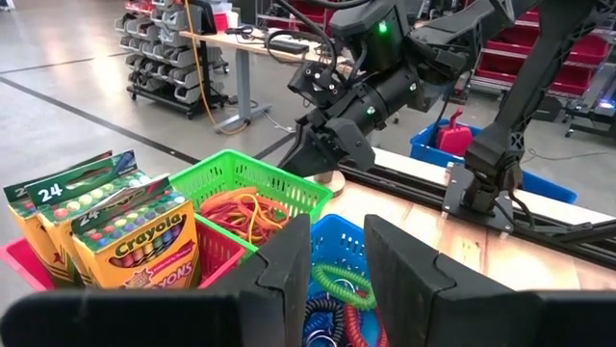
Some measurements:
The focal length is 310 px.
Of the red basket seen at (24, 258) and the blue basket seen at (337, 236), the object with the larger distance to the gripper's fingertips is the red basket.
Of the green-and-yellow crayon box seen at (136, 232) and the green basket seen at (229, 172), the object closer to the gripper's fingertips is the green-and-yellow crayon box.
